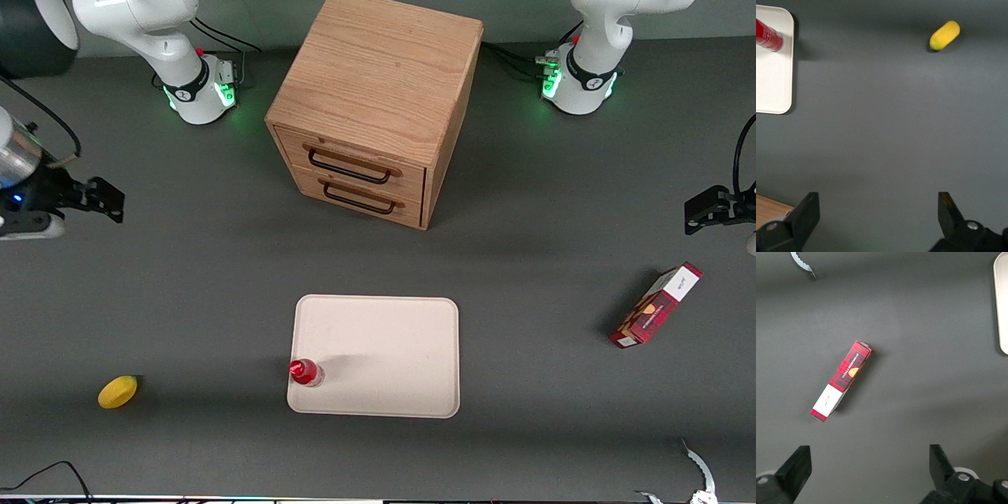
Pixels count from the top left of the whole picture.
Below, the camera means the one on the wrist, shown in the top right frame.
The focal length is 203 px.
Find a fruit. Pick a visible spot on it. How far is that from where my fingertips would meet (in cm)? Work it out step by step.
Where the fingertips would meet: at (876, 195), depth ≈ 15.5 cm
Fruit: at (944, 36), depth ≈ 50.5 cm
Ahead = object depth - fingertip depth = 50.5 - 15.5 = 35.0 cm
Right of the fingertips ≈ 14.8 cm
Down from the fingertips ≈ -27.9 cm
Distance = sqrt(ahead^2 + right^2 + down^2) = sqrt(35.0^2 + 14.8^2 + (-27.9)^2) = 47.1 cm
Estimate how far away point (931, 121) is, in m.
0.577
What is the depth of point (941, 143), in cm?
58.8
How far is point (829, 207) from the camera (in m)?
0.592
